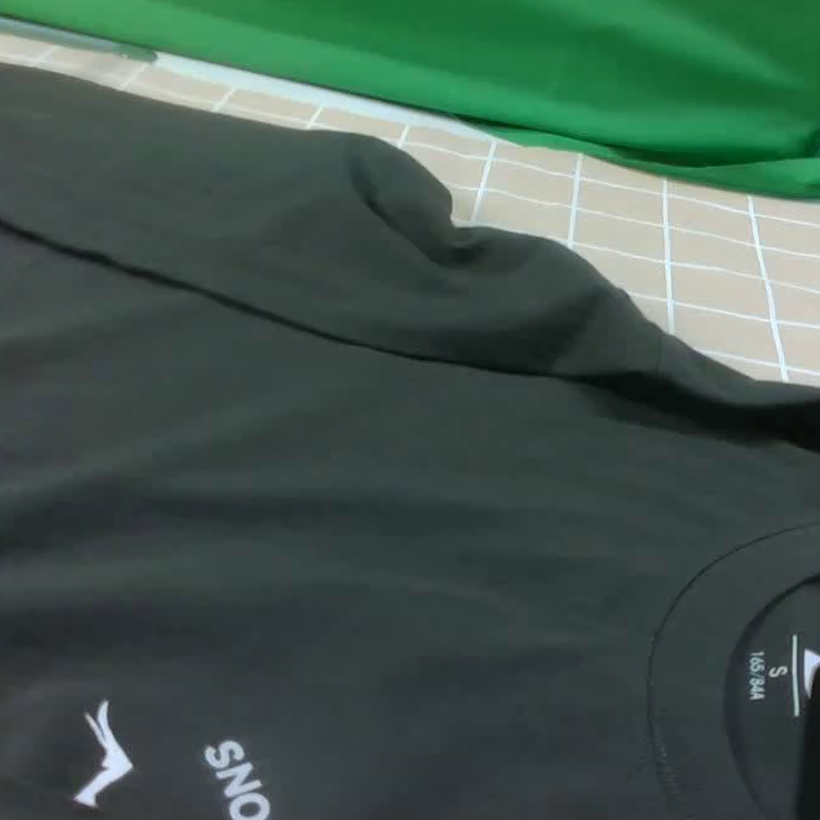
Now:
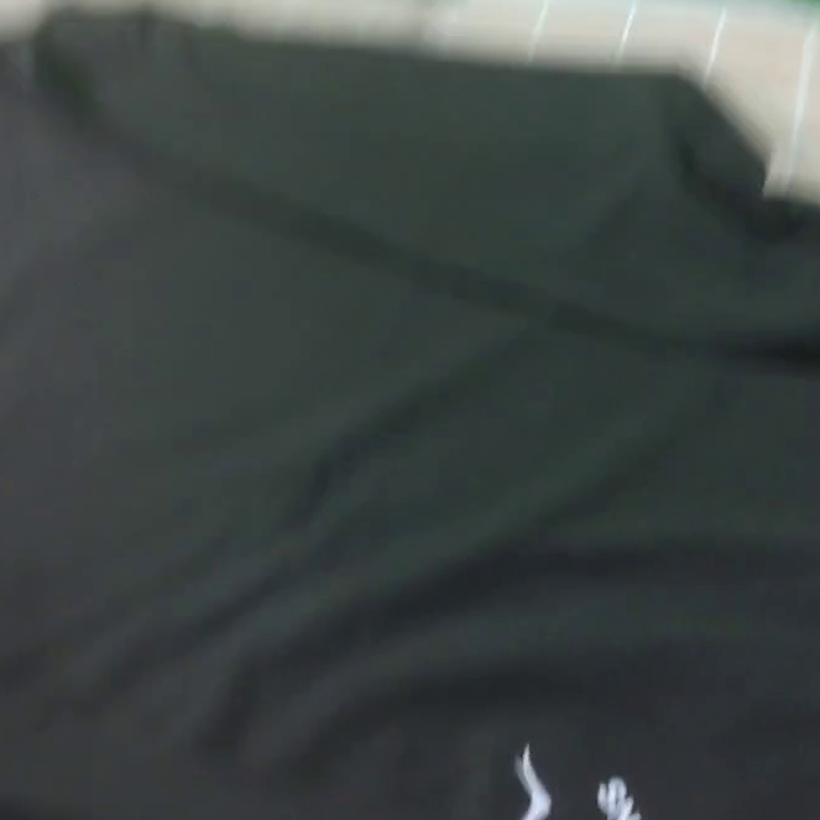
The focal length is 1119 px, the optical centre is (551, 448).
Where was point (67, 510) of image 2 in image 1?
out of view
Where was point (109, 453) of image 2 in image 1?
out of view
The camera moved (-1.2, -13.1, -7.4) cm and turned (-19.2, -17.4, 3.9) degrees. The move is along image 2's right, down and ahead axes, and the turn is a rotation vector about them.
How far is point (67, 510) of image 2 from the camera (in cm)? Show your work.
In image 1: out of view, so can't triangulate
Depth ≈ 39.7 cm
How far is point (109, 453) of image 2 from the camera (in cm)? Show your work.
In image 1: out of view, so can't triangulate
Depth ≈ 41.5 cm
